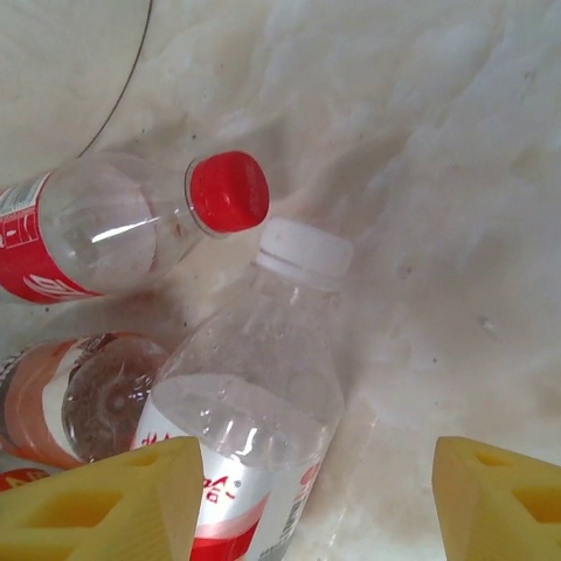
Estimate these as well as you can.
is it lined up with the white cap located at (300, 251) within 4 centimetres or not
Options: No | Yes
Yes
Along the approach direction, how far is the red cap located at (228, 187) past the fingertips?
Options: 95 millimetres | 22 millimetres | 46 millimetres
95 millimetres
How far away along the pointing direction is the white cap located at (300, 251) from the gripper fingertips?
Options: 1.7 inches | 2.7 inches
2.7 inches
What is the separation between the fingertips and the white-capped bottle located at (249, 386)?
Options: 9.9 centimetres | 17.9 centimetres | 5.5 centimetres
5.5 centimetres
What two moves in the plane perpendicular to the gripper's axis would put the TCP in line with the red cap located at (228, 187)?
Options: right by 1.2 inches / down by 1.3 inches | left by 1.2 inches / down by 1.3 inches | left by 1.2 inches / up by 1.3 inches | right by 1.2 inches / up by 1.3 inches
left by 1.2 inches / up by 1.3 inches
